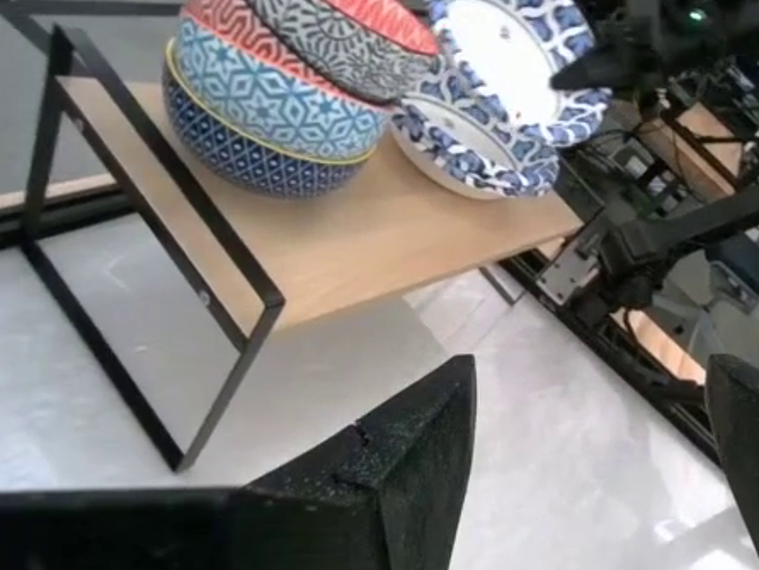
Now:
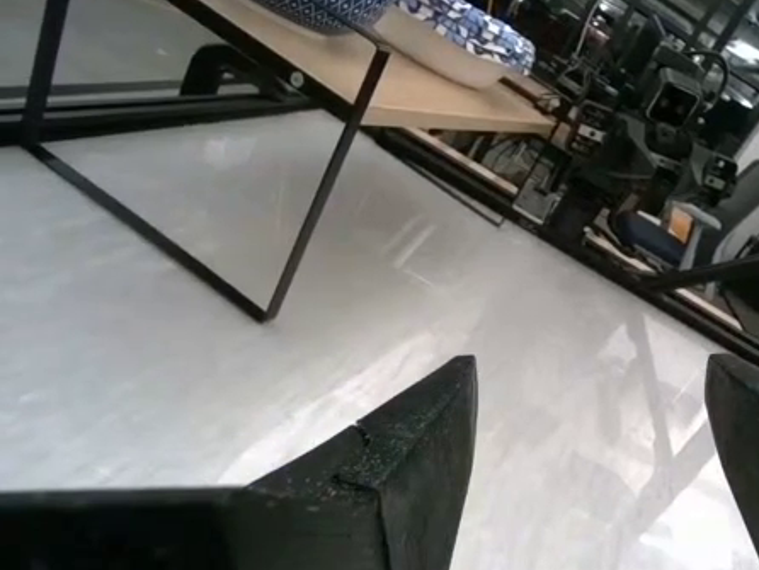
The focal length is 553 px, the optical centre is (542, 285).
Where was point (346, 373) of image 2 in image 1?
hidden
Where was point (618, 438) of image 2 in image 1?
out of view
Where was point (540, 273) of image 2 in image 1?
[535, 370]
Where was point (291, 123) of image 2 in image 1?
hidden
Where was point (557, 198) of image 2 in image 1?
[590, 272]
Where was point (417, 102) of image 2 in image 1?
[359, 287]
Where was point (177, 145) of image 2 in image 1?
hidden
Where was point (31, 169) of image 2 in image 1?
[17, 277]
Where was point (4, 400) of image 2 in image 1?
out of view
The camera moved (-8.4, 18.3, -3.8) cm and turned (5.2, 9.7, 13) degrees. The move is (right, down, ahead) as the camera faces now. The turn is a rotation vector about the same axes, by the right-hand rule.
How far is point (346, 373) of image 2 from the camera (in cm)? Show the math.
Same point in image 1: hidden, so can't triangulate
Estimated depth ≈ 34.0 cm
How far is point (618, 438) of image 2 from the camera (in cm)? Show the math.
Same point in image 1: out of view, so can't triangulate
Estimated depth ≈ 44.7 cm
